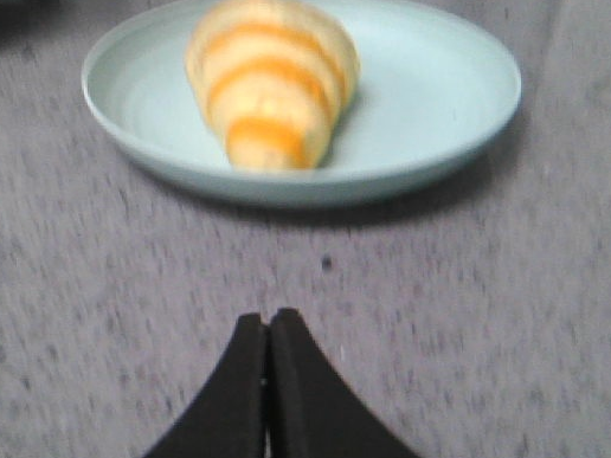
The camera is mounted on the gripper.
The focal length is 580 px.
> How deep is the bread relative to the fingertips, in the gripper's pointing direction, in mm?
148 millimeters.
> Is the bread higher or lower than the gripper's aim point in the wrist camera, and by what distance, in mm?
39 millimeters up.
